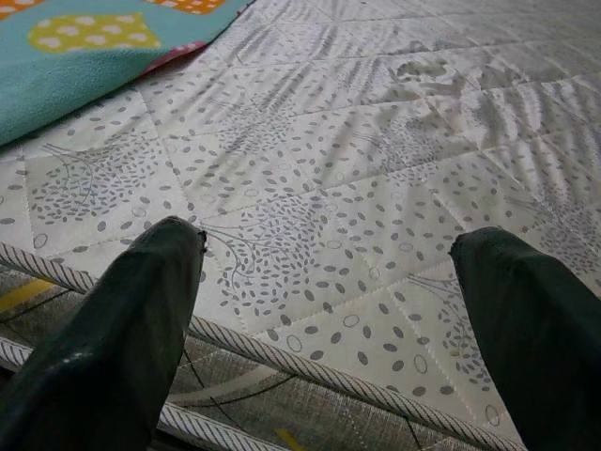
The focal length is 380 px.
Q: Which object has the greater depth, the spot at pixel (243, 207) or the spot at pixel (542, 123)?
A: The spot at pixel (542, 123).
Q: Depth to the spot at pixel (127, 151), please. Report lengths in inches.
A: Approx. 12.2 inches.
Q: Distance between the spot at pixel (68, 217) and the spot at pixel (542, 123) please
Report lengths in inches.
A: Approx. 19.8 inches.
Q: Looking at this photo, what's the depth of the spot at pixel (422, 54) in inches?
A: Approx. 20.4 inches.
